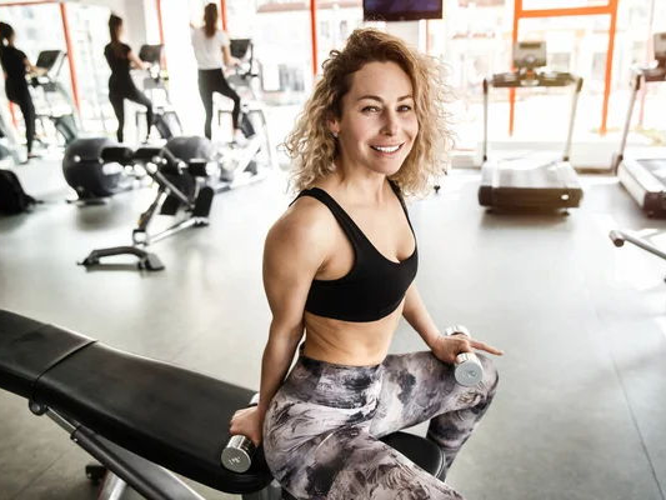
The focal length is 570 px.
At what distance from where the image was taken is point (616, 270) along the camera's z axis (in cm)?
337

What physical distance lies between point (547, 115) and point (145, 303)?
20.9 feet

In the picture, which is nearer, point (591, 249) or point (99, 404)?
point (99, 404)

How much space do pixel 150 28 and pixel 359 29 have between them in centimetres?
720

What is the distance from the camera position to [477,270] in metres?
3.46

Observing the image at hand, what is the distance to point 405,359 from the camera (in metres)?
1.32

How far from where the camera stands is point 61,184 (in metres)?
6.24

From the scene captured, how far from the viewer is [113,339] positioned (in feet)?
9.07

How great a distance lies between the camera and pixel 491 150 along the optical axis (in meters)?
6.64

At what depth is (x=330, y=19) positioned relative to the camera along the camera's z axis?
734cm

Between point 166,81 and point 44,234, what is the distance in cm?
333

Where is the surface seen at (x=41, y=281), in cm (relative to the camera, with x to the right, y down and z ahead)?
(-181, 20, 359)

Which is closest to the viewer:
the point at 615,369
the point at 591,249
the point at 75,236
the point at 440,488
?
the point at 440,488

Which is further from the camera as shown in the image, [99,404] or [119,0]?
[119,0]

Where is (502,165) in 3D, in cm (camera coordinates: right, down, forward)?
(167, -83, 558)

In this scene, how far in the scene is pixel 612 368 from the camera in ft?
7.62

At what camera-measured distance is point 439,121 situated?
50.0 inches

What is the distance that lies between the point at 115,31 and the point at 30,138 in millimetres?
1726

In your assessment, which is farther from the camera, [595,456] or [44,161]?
[44,161]

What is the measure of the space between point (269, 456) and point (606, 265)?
3.01m

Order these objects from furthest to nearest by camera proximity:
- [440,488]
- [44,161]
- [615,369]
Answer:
[44,161], [615,369], [440,488]

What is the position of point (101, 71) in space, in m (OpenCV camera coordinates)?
(-3.63, -2.80, 9.04)

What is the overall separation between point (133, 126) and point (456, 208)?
15.9ft
